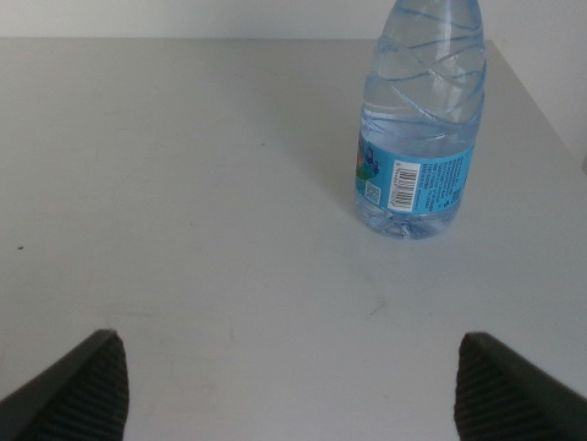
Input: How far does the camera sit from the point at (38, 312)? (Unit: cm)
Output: 29.5 centimeters.
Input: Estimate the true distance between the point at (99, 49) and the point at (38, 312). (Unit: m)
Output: 0.361 meters.
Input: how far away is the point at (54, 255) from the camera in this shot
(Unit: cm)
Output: 32.9 centimeters.
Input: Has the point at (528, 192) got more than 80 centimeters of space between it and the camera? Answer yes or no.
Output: No.
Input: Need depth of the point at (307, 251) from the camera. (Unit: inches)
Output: 13.4 inches.
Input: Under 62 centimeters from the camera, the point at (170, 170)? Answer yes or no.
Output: Yes.
